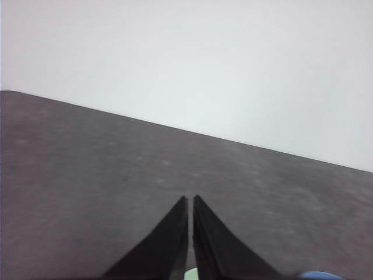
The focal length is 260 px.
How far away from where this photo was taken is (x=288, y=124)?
88.7 centimetres

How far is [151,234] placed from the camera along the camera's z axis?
0.09m

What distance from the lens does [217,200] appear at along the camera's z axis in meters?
0.58

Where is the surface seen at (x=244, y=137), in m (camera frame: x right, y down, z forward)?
(0.180, -0.010, 0.888)

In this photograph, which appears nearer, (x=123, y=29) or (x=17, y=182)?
(x=17, y=182)

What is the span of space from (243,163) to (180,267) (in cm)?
68.8

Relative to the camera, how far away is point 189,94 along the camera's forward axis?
773 mm

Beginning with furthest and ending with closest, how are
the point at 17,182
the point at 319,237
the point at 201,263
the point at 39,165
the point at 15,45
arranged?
the point at 15,45 → the point at 319,237 → the point at 39,165 → the point at 17,182 → the point at 201,263

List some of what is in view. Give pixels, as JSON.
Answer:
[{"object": "bowl", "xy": [191, 274]}]

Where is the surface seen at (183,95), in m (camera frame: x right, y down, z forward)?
(-0.023, -0.131, 0.772)

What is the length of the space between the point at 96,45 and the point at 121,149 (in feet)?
0.89

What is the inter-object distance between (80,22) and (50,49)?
0.330 feet

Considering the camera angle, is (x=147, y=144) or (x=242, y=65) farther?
(x=242, y=65)

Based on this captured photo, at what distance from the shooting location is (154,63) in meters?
0.71

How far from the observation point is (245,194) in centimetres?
63.5

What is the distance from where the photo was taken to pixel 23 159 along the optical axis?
1.624 feet

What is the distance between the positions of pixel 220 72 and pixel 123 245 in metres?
0.53

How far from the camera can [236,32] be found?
0.71 meters
